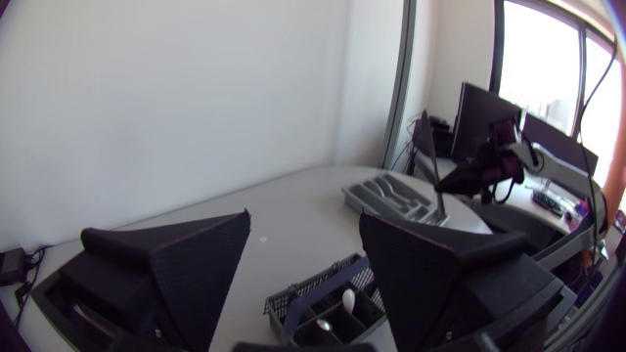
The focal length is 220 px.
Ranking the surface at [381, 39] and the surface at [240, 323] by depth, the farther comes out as the surface at [381, 39].
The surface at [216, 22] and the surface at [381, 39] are 97 cm apart.
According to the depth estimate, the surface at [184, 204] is 69 cm from the camera.
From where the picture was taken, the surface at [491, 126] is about 32 cm away.
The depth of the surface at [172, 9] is 43 cm.
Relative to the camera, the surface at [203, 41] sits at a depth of 54 cm.
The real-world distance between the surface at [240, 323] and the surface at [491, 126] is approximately 65 cm.
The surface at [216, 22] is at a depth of 54 cm.
